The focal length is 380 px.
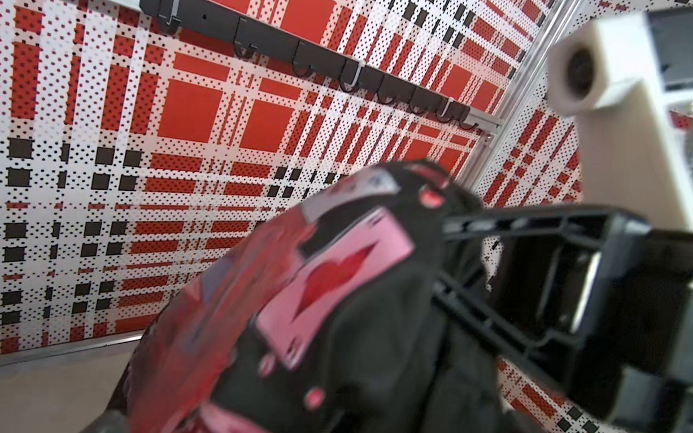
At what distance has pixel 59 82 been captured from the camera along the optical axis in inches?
13.94

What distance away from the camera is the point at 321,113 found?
589 millimetres

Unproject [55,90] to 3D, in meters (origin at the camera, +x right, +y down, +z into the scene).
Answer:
(-0.295, -0.119, 0.356)

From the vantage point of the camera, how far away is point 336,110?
0.60m

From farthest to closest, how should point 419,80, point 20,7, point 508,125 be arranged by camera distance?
point 508,125 → point 419,80 → point 20,7

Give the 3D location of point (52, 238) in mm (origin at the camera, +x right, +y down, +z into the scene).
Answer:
(-366, 26, 438)

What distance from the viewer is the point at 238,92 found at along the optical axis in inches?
19.01

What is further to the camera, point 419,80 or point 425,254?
point 419,80

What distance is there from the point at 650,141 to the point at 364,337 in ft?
0.45

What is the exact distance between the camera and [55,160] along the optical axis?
0.39 m

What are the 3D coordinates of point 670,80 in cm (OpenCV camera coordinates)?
(12.0, -4.8, 15.5)

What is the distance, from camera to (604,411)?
13.0cm

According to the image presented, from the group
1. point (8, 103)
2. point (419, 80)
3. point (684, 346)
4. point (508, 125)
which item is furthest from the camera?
point (508, 125)

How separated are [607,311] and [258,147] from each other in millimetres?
484

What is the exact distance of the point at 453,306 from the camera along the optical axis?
146 millimetres

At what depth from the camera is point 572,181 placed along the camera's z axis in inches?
31.89

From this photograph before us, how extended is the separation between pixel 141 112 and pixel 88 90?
5.7 centimetres

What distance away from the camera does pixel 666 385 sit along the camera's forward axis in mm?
127

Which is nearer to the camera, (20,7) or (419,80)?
(20,7)

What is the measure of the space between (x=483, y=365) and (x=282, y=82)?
1.487 feet

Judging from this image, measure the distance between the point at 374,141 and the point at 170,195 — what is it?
0.37 metres

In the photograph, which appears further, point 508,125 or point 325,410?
point 508,125

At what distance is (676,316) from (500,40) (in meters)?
0.74
